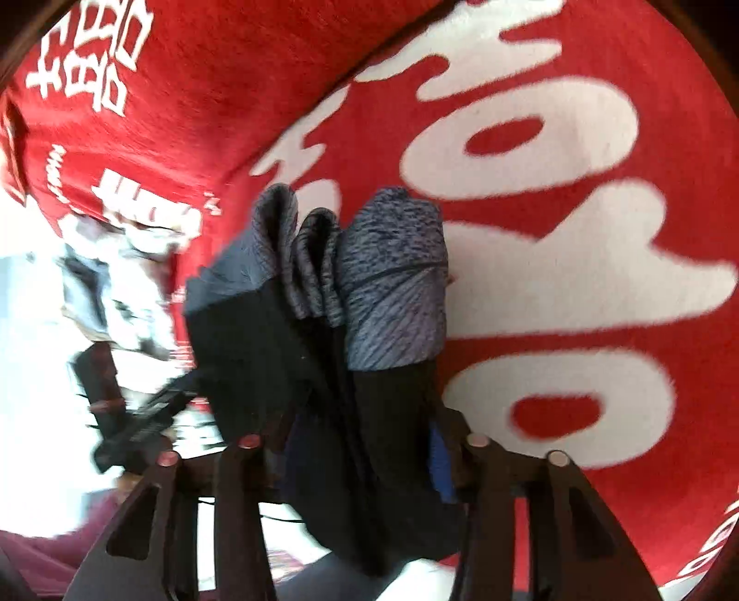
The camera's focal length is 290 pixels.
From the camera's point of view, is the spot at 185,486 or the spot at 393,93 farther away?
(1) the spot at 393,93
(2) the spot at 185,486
(1)
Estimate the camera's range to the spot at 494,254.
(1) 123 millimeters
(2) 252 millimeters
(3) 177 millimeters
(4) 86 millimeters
(1)
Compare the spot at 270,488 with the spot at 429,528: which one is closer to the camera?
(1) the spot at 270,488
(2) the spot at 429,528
(1)
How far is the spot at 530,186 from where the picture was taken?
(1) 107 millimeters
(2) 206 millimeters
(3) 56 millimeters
(1)
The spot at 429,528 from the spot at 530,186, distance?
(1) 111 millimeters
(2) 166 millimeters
(2)
